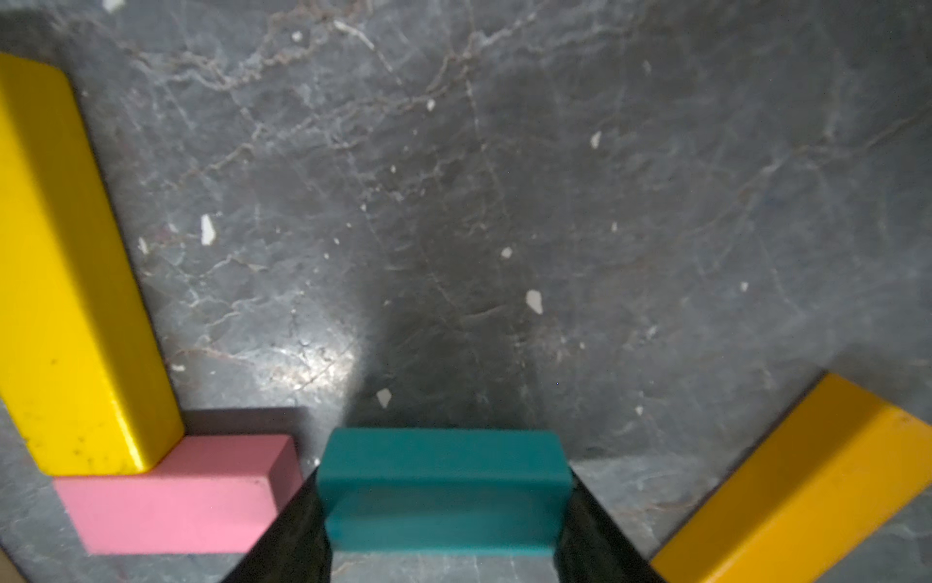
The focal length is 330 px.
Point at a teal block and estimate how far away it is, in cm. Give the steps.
Location: (444, 454)
Opposite edges: (318, 489), (569, 493)
Span in pixels = √((569 − 318)² + (493 − 489)²) = 251 px
True span ≈ 6.2 cm
Distance = focal length × true span / span in pixels = 330 × 6.2 / 251 = 8.2 cm
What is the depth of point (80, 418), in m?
0.083
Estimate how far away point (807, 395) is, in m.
0.095
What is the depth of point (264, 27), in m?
0.068
